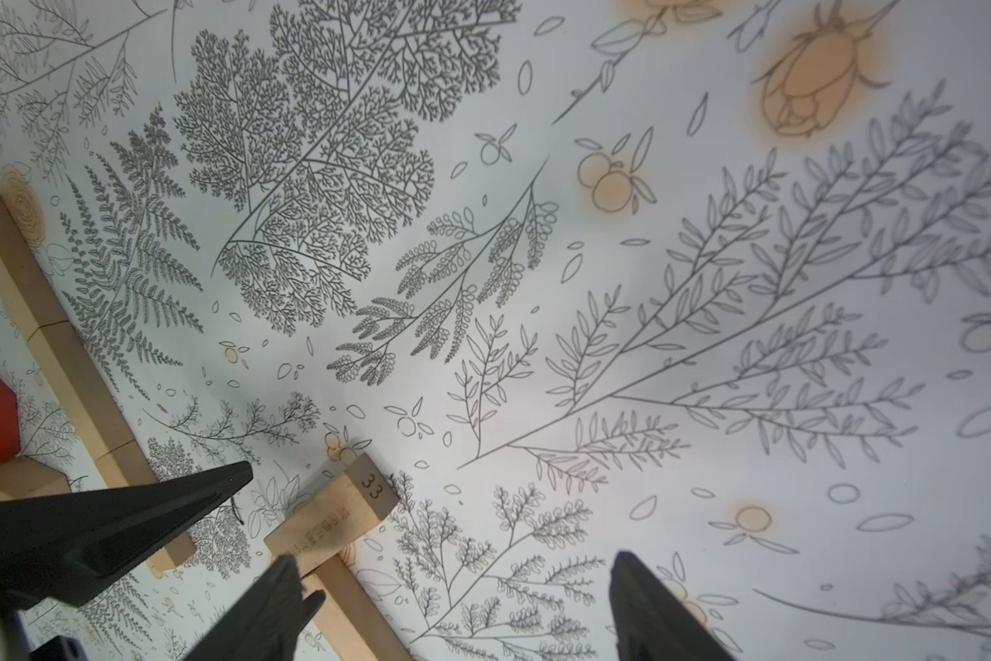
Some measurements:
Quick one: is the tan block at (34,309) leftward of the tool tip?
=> yes
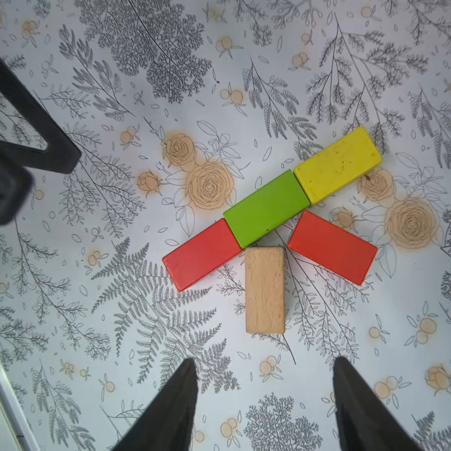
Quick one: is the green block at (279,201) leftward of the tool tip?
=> no
